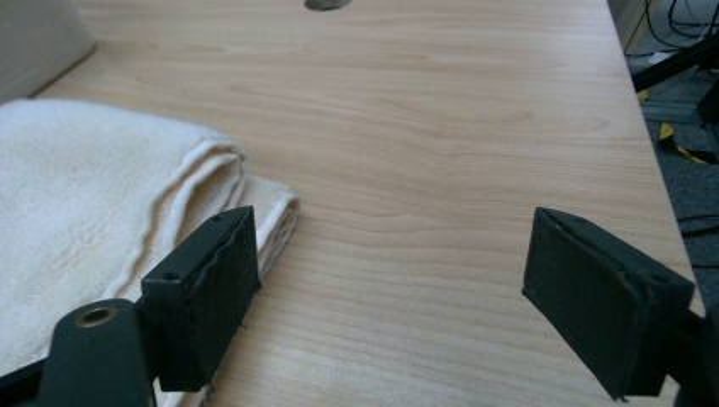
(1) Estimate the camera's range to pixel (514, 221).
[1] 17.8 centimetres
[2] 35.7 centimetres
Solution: 1
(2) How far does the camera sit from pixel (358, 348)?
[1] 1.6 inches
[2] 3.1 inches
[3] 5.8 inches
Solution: 3
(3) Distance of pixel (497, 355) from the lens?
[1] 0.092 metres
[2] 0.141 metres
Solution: 2
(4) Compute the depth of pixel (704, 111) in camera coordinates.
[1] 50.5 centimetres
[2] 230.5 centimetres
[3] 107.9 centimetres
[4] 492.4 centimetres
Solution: 3
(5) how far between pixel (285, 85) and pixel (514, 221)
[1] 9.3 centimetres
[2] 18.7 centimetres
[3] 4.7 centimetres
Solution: 2
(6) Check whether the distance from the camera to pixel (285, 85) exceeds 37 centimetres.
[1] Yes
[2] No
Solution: 2
